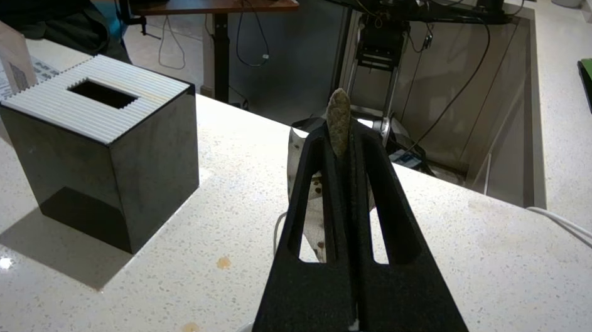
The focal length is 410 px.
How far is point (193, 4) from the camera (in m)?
1.25
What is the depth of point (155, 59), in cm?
208.8
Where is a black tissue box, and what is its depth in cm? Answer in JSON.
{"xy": [98, 123], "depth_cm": 37.7}
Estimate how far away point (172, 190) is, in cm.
48.1
